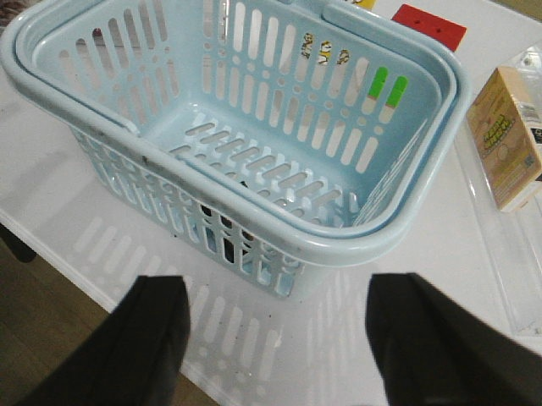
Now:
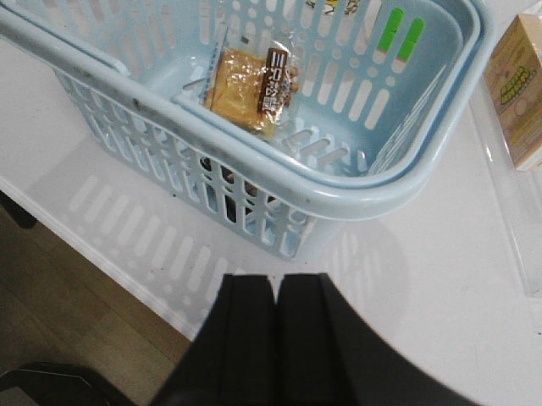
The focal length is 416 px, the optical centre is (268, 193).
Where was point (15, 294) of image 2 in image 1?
[12, 329]
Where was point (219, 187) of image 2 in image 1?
[218, 230]
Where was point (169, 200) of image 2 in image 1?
[170, 240]
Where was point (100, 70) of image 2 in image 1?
[113, 130]
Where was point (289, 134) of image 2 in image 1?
[284, 176]
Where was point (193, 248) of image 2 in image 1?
[192, 287]
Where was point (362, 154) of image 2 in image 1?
[354, 196]
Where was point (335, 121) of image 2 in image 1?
[329, 164]
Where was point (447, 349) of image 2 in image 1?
hidden
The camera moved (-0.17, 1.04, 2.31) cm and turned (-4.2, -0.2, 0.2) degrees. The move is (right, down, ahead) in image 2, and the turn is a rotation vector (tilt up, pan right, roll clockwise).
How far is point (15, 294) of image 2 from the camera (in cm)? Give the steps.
Match in image 1: (12, 329)
Lens distortion: small
With the camera's turn undone = (12, 329) rotated by (4.2, 0.2, -0.2) degrees = (20, 297)
Parallax in x = 20 - 15 = 5 px, too small to triangulate
Depth by eye ~ 114.5 cm
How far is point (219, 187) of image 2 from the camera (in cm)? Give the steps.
Match in image 1: (218, 230)
Lens distortion: small
With the camera's turn undone = (218, 230) rotated by (4.2, 0.2, -0.2) degrees = (220, 200)
Parallax in y = 200 - 187 = 13 px
Pixels from centre = 200 - 193 = 7 px
Depth = (focal length * move down - pixels from centre * move ahead) / parallax = (416 * 1.04 - 7 * 2.31) / 13 = (432.64 - 16.17) / 13 = 416.47 / 13 = 32.0 cm
